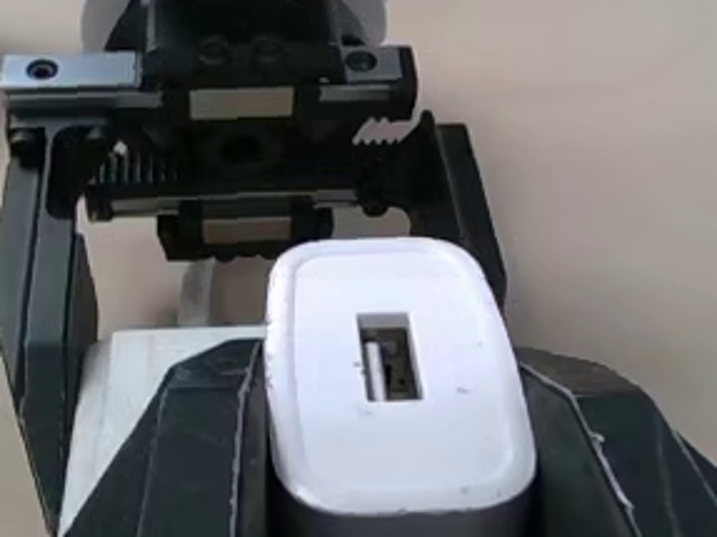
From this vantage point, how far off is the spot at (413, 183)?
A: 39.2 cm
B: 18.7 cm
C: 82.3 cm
B

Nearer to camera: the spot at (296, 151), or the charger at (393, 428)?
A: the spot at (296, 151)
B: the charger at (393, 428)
B

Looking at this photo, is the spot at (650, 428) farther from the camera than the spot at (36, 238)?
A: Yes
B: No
B

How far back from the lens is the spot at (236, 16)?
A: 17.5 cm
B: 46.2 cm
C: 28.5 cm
A

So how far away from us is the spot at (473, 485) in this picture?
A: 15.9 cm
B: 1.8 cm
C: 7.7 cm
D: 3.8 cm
C

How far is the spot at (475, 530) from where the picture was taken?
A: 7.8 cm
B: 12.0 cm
A

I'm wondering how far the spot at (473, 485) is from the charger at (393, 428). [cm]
0.8 cm

